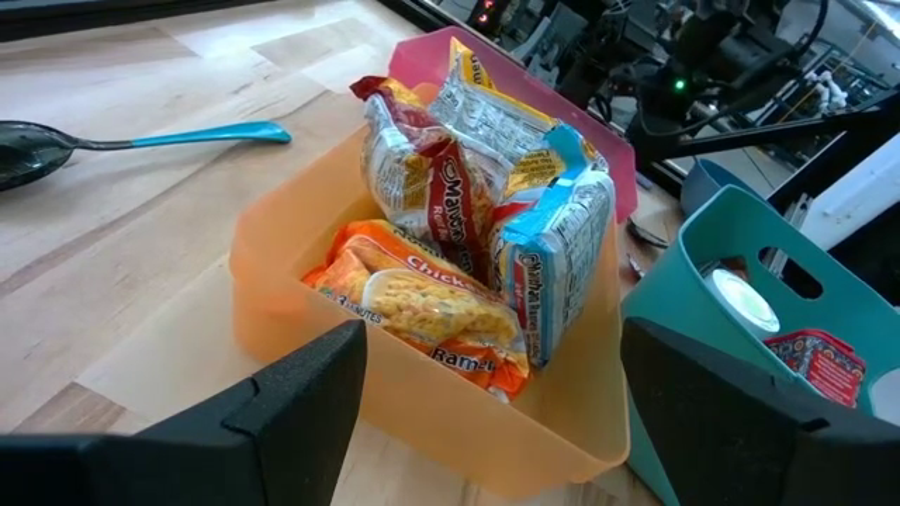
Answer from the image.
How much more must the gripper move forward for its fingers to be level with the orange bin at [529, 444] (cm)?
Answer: 5.3 cm
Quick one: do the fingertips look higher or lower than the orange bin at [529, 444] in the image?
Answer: higher
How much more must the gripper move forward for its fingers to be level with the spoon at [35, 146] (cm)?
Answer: 12.5 cm
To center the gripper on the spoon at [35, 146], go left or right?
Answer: left
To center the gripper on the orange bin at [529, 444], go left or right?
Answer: right
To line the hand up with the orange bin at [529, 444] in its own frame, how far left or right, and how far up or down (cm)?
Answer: right 2.1 cm; down 8.1 cm
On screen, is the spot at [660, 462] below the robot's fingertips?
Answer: yes
